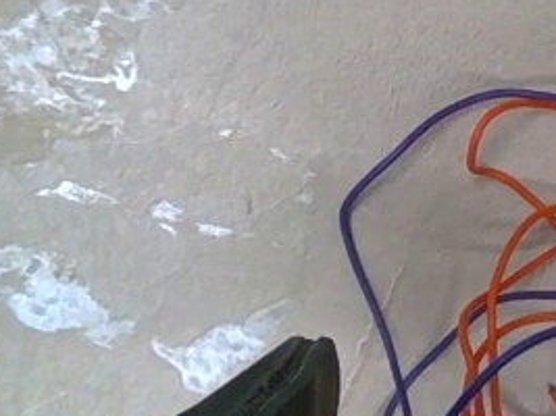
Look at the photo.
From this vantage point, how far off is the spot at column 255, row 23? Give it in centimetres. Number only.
20.1
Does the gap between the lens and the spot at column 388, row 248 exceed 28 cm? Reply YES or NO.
NO
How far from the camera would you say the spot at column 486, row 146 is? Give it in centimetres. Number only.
19.8
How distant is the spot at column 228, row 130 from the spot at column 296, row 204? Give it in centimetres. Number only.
2.2
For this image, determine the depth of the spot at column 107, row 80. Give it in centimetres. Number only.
20.6
